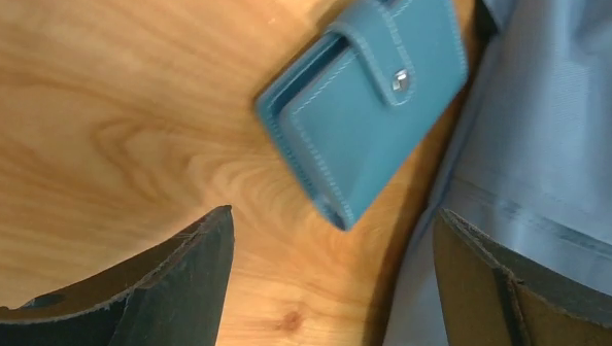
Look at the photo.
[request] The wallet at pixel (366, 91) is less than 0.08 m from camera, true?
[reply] No.
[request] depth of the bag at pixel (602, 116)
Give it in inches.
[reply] 8.3 in.
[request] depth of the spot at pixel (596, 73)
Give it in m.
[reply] 0.215 m.
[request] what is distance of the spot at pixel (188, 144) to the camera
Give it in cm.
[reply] 15.0 cm.
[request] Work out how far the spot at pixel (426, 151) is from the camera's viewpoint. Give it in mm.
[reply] 257 mm.
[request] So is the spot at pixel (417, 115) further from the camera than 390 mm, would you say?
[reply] No.
